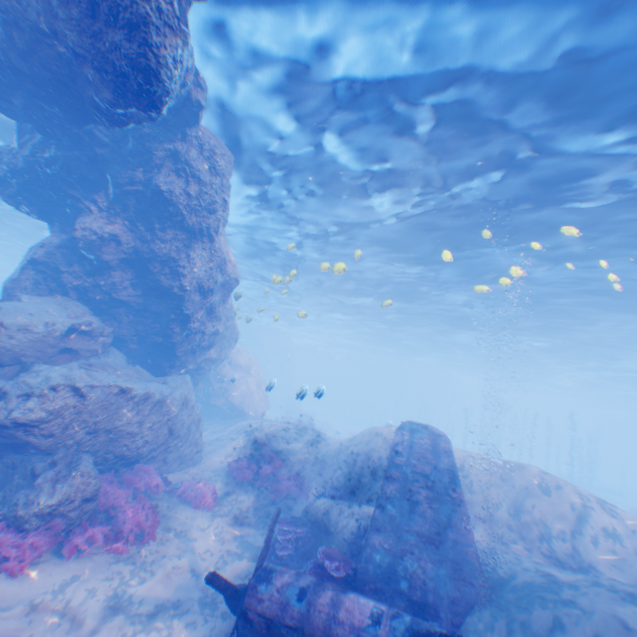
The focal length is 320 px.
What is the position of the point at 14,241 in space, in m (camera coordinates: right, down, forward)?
(-32.70, -8.29, 34.25)

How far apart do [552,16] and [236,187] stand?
12323mm

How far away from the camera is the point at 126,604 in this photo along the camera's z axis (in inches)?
252

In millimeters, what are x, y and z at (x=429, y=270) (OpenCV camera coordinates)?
(6811, -2963, 19547)

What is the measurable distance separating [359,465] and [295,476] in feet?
8.72

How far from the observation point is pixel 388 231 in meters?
16.2

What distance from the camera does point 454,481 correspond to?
8969 mm

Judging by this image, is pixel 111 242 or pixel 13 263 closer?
pixel 111 242

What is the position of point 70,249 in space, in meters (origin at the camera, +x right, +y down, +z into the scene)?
(-8.64, -2.41, 11.08)

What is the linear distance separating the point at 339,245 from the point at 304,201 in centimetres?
434

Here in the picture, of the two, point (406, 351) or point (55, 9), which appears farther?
point (406, 351)

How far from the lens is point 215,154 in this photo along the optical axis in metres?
11.4

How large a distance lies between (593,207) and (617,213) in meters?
0.93

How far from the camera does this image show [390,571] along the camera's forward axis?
7000 mm

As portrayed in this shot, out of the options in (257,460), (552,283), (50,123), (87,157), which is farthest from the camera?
(552,283)

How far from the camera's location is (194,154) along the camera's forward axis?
1091 centimetres

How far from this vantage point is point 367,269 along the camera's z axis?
21406 millimetres

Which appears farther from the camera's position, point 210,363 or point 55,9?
point 210,363

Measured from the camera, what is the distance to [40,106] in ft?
27.8

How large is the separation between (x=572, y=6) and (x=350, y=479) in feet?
47.0

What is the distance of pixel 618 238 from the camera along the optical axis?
1295 centimetres

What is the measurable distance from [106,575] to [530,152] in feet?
51.8

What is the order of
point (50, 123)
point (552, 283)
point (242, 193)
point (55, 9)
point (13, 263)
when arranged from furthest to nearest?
point (13, 263), point (552, 283), point (242, 193), point (50, 123), point (55, 9)
